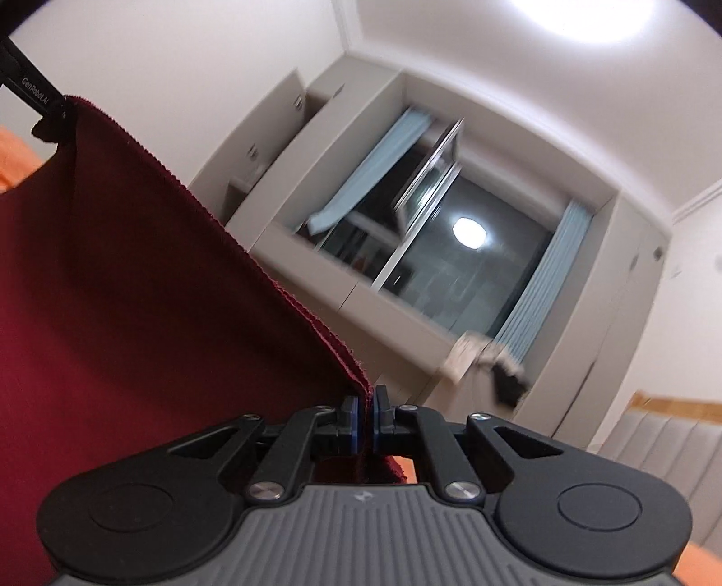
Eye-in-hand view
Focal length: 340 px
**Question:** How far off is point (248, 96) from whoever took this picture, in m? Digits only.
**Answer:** 1.698

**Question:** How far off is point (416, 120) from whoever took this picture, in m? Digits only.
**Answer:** 2.378

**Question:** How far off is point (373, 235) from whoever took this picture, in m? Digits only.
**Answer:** 2.569

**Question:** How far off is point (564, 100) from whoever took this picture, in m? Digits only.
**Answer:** 1.579

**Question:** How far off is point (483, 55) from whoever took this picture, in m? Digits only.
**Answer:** 1.647

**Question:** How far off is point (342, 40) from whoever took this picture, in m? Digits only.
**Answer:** 1.946

